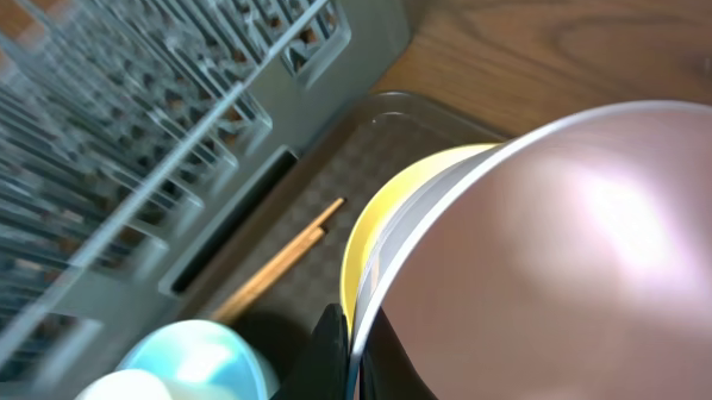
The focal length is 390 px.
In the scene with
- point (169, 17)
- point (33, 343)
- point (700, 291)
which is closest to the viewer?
point (700, 291)

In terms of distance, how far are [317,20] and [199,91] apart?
0.182 m

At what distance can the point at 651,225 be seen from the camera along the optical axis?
12.2cm

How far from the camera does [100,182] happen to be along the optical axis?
0.385 meters

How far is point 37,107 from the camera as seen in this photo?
1.500ft

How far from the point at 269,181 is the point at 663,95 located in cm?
29.9

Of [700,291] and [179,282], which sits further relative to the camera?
[179,282]

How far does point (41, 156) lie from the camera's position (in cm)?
42.2

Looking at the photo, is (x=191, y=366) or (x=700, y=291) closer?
(x=700, y=291)

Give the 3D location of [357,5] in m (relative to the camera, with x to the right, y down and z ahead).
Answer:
(0.001, -0.151, 0.296)

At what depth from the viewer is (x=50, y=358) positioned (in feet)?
0.837

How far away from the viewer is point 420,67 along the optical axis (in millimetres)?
349

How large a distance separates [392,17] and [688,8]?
0.735ft

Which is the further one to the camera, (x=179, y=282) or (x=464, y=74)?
(x=464, y=74)

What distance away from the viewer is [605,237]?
12.8cm

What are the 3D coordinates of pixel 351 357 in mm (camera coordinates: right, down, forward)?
(-1, 30, 73)

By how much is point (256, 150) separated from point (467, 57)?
0.199 m

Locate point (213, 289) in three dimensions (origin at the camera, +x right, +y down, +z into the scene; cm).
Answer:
(-11.5, 7.2, 30.8)

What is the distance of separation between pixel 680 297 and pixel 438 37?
0.974 feet

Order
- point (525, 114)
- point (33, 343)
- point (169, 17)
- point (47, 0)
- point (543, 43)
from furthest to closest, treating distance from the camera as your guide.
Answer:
1. point (47, 0)
2. point (169, 17)
3. point (543, 43)
4. point (525, 114)
5. point (33, 343)

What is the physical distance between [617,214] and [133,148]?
0.417m

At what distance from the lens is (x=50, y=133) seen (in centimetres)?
44.0

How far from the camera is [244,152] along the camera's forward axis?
0.288 metres
